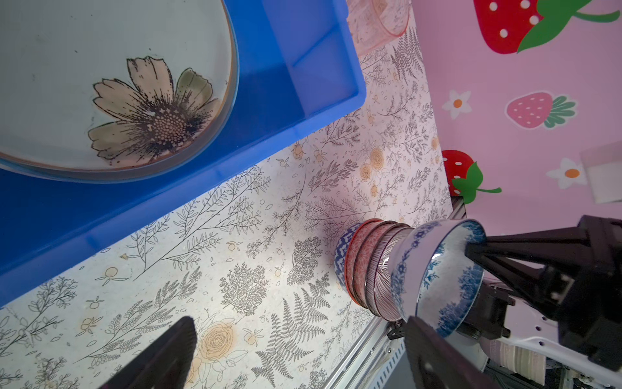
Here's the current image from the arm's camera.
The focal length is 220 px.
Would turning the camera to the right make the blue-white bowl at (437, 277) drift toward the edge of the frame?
No
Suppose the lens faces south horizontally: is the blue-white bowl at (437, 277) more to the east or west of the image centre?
West
